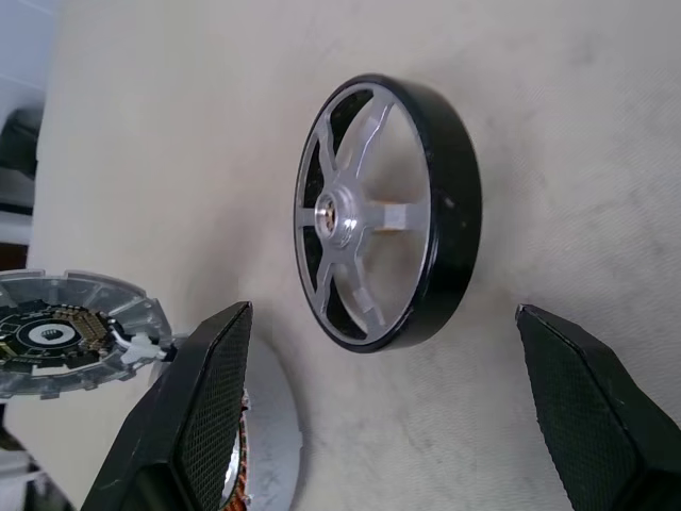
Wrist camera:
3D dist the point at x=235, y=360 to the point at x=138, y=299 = 10.3 centimeters
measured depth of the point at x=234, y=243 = 22.2 centimeters
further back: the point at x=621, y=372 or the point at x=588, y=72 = the point at x=588, y=72
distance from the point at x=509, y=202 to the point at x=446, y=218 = 3.7 centimeters
